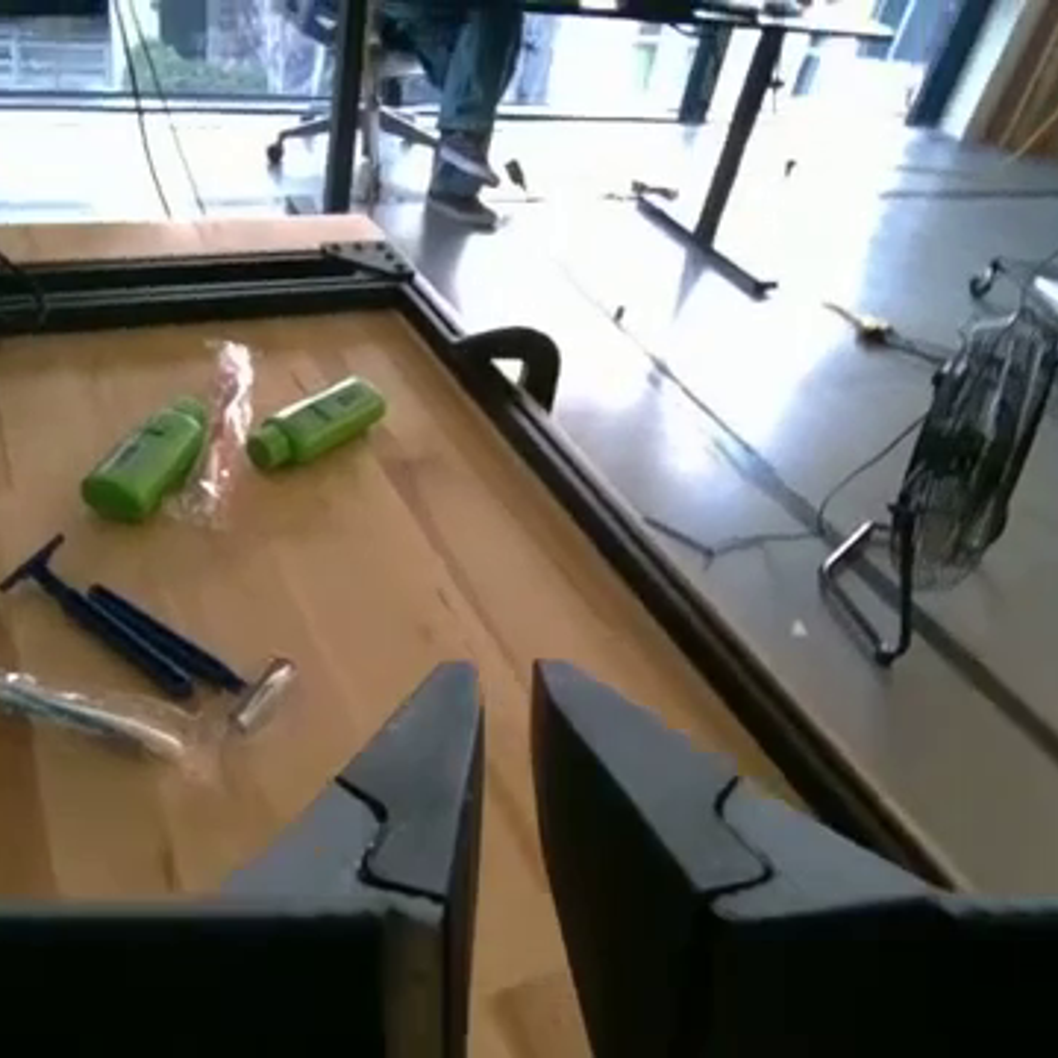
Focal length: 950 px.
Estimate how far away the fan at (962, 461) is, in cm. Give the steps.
True size ≈ 68.3 cm
Opposite edges: (859, 636), (1047, 321)
Size in the image = √((1047 − 859)² + (636 − 321)²) = 367 px
Distance from the camera = focal length × true size ÷ size in the image = 950 × 68.3 ÷ 367 = 176.8 cm
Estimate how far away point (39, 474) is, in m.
0.54
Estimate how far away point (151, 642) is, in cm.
44.5
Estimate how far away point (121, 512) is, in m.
0.51
